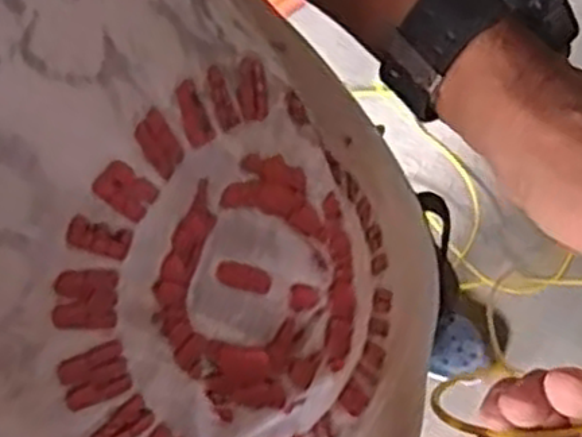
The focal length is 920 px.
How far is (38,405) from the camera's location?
231mm

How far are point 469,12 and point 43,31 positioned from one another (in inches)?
5.81

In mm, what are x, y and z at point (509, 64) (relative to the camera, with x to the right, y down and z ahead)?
(71, -51, 297)

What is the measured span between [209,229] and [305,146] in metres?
0.042

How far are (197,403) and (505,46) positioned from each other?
149mm

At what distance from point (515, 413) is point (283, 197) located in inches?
4.32

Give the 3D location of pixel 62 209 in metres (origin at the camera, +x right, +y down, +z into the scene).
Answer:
(-0.052, -0.002, 0.228)

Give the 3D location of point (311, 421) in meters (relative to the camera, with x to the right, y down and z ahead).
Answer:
(0.007, 0.064, 0.290)

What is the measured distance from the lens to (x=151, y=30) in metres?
0.232

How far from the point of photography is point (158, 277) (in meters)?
0.252

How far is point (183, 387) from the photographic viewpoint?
0.852ft

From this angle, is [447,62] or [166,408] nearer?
[166,408]

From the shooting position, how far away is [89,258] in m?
0.237

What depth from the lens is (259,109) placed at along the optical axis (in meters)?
0.268

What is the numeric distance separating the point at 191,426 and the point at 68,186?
76mm

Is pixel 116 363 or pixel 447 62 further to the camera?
pixel 447 62

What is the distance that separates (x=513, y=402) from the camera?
0.303 meters

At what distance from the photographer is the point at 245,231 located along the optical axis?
27.0 cm

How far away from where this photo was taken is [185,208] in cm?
25.3

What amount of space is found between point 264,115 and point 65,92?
0.222ft
